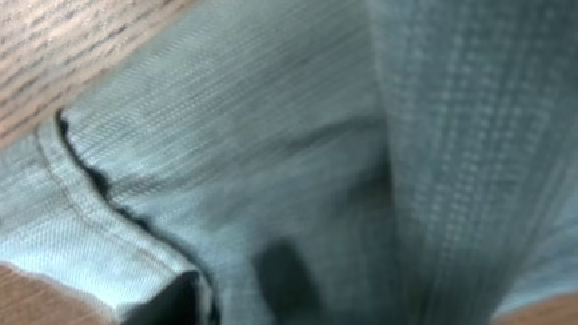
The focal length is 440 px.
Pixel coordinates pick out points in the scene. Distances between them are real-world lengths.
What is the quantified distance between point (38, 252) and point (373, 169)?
0.336 ft

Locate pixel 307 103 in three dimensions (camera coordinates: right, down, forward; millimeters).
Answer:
(5, -15, 107)

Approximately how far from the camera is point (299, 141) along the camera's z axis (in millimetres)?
113

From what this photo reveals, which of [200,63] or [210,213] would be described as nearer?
[200,63]

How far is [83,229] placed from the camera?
129 millimetres

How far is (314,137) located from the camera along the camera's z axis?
0.112 meters

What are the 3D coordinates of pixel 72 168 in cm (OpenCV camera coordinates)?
(-5.8, 0.1, 12.0)

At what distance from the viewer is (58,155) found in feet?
0.388

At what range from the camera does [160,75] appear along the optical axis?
10.5 centimetres

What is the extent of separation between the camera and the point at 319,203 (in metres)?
0.123

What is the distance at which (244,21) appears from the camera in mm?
96

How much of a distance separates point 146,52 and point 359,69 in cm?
5.1

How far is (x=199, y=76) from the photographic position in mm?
104

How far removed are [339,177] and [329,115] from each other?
0.062ft

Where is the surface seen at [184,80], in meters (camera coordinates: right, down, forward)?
(-0.025, -0.020, 0.105)

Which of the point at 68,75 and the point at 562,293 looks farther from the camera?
the point at 562,293

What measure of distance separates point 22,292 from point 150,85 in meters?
0.091

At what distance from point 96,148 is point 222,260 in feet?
0.160

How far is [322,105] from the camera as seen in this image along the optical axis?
108 mm

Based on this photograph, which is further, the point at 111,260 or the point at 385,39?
the point at 111,260
